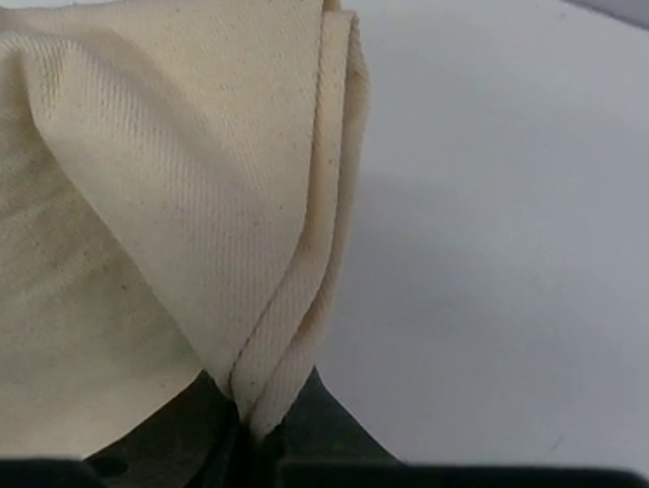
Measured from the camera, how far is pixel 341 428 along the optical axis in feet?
0.292

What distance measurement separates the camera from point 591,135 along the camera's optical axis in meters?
0.287

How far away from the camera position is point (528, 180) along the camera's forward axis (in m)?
0.278

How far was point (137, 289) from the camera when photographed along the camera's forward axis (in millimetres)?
180

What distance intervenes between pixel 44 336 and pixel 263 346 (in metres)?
0.093

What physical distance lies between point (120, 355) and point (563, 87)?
0.678 ft

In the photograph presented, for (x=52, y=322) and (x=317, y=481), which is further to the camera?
(x=52, y=322)

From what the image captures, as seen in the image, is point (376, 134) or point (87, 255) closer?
point (87, 255)

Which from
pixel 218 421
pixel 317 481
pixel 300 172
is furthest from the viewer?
pixel 300 172

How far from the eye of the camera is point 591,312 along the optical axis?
0.938ft

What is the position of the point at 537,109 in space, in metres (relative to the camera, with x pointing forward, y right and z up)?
(0.280, 0.086, 0.054)

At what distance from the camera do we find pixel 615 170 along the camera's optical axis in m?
0.291

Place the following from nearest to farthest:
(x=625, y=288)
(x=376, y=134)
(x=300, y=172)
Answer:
(x=300, y=172), (x=376, y=134), (x=625, y=288)

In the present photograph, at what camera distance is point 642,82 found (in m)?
0.296

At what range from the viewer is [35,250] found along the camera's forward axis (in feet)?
0.572

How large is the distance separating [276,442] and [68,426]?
12.6cm

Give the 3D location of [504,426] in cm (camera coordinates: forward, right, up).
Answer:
(27.2, 7.1, -7.3)

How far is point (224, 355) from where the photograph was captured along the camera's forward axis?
4.57 inches

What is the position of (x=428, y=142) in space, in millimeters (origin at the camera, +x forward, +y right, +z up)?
(265, 40, 39)

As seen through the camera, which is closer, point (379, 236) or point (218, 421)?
point (218, 421)

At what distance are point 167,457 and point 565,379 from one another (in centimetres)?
23.7

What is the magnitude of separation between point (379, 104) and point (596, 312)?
4.95 inches

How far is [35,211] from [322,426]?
0.375 ft
